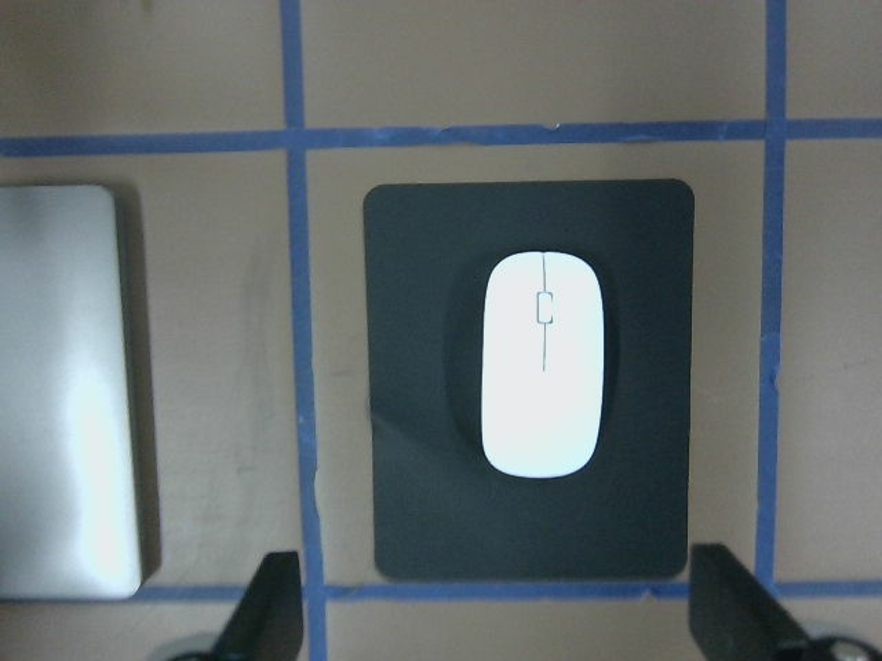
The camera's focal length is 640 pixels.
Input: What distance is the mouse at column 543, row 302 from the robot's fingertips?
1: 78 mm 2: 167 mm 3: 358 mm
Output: 2
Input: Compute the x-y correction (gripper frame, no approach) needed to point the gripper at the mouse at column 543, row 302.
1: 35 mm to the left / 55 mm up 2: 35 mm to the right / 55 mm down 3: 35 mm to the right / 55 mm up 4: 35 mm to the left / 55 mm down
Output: 3
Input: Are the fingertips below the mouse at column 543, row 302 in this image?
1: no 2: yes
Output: 2
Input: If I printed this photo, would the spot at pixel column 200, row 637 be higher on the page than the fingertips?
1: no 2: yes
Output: 1
